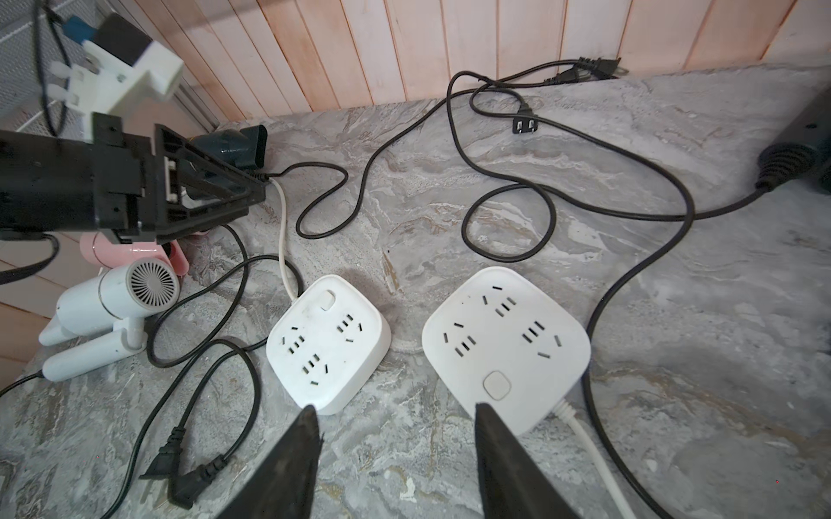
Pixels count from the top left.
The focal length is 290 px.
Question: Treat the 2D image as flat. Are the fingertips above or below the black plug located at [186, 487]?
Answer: Above

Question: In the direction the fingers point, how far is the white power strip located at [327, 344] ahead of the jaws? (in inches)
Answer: 5.2

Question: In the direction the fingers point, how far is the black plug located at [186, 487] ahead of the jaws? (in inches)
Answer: 2.8

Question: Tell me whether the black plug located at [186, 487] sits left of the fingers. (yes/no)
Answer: Yes

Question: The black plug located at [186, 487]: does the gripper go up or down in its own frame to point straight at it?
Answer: down

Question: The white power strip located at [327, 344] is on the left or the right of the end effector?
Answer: left

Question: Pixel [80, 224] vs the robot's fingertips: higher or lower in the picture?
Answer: Higher

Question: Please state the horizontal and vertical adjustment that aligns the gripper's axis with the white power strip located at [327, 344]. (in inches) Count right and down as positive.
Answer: [-2.5, 3.6]

